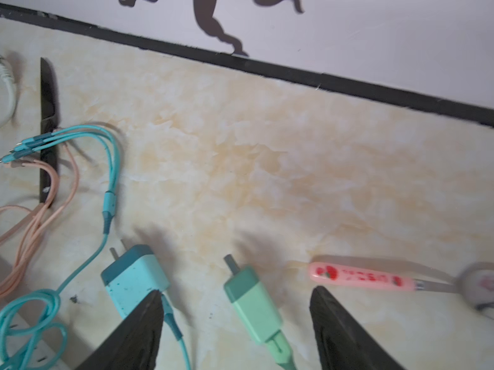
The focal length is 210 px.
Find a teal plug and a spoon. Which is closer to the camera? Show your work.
Teal plug: pixel (248, 294), depth ≈ 15.5 cm
Spoon: pixel (482, 277), depth ≈ 17.6 cm
Compare the depths: 15.5 < 17.6
Closer: teal plug
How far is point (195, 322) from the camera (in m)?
0.19
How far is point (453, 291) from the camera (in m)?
0.18
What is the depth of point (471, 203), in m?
0.20
